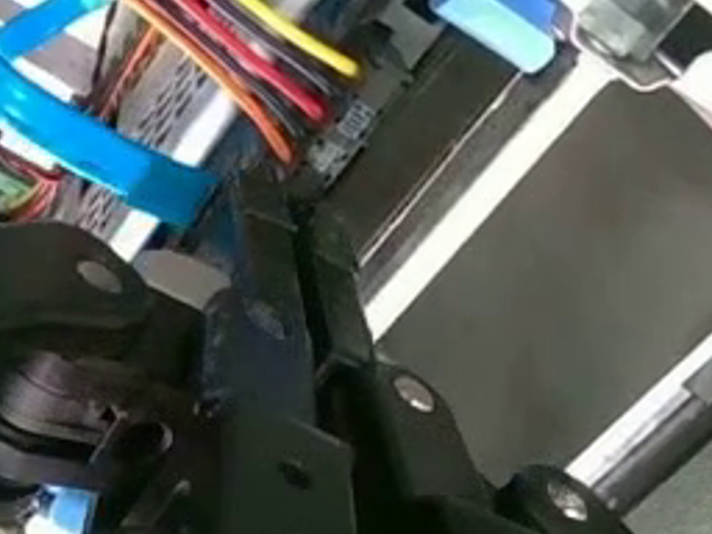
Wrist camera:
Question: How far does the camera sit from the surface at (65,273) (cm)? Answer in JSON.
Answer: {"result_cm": 10.6}

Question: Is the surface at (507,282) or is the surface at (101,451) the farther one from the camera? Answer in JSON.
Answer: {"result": "surface at (507,282)"}

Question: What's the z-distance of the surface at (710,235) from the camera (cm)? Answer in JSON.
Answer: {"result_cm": 19.3}

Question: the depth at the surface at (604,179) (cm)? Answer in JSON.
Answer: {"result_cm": 24.7}

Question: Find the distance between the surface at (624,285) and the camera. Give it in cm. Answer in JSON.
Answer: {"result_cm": 21.3}

